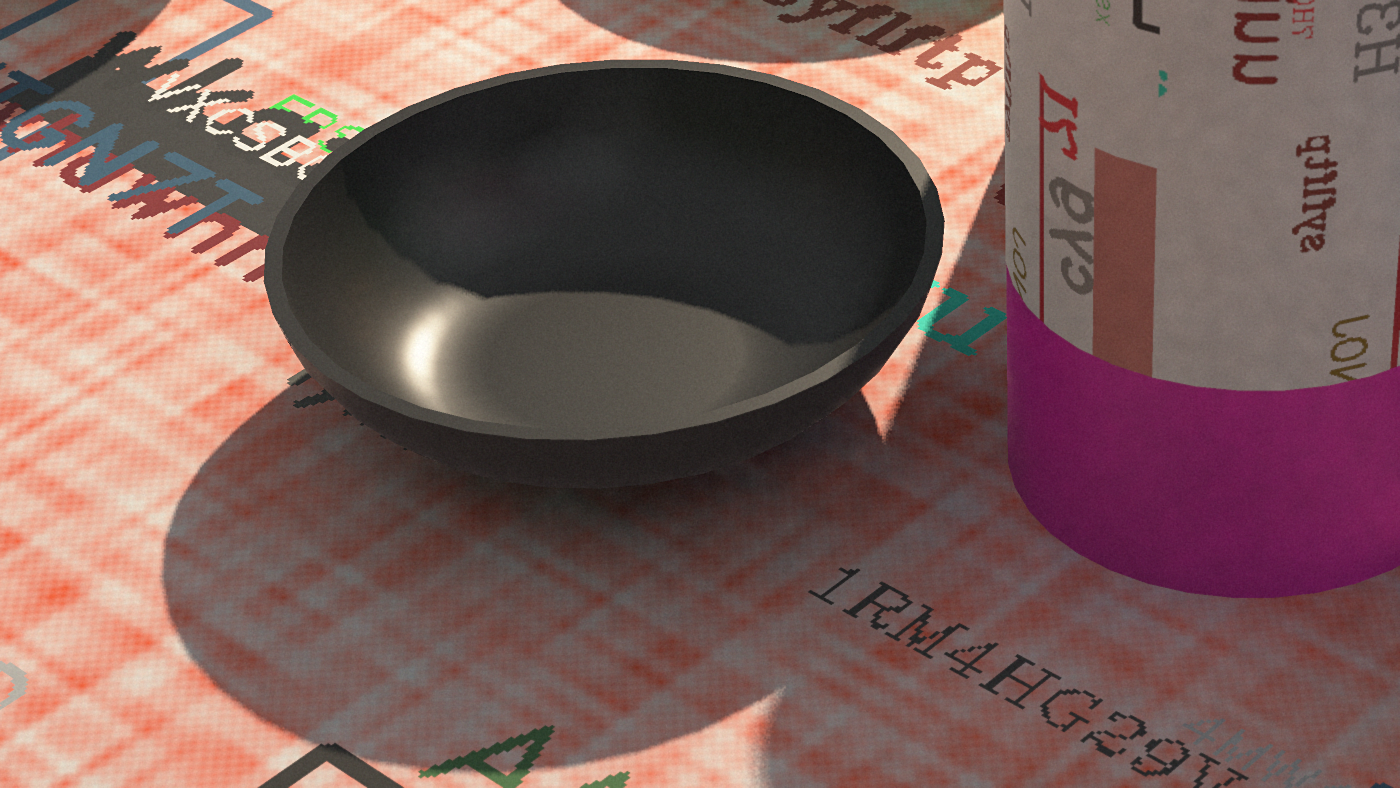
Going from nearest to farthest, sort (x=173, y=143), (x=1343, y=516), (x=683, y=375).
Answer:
(x=1343, y=516), (x=683, y=375), (x=173, y=143)

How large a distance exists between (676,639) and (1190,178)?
0.11 m

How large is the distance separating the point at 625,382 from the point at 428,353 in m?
0.04

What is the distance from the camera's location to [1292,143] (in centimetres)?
49.7

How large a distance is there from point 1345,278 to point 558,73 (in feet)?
0.56

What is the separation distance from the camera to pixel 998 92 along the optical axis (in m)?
0.67

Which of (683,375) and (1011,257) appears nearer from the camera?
(1011,257)

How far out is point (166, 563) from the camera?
1.866 feet

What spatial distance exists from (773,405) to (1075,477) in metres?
0.05

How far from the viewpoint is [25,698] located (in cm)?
54.4

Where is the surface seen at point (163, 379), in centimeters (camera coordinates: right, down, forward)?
(-9.3, -0.3, 61.0)

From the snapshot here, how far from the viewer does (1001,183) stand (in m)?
0.65

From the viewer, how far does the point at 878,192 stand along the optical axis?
1.988 ft

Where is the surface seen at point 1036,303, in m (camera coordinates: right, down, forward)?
(0.052, -0.014, 0.540)

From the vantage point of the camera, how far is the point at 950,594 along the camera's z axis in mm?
551

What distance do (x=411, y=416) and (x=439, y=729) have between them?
50 millimetres

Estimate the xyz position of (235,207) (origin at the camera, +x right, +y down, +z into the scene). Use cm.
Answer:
(-8.6, -3.5, 65.4)

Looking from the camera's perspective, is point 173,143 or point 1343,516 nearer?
point 1343,516

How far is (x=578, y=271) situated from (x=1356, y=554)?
0.15 m

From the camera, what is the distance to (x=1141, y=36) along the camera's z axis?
49.4cm

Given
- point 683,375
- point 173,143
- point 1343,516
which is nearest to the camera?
point 1343,516

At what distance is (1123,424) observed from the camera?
0.54 metres

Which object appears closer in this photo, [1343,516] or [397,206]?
[1343,516]
